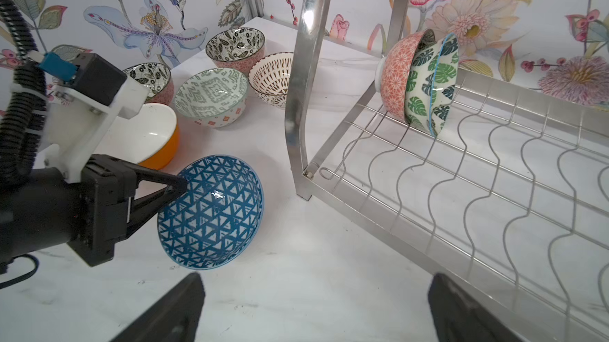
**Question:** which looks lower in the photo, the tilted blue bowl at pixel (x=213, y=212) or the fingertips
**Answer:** The fingertips.

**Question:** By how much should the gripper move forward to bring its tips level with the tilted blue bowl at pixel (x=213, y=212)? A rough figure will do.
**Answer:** 6 inches.

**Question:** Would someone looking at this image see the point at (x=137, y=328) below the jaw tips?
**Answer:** Yes.

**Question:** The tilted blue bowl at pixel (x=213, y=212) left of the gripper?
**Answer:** Yes

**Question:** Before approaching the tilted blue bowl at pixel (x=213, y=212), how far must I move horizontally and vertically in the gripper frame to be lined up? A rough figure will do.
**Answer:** 5 inches to the left and 4 inches down.

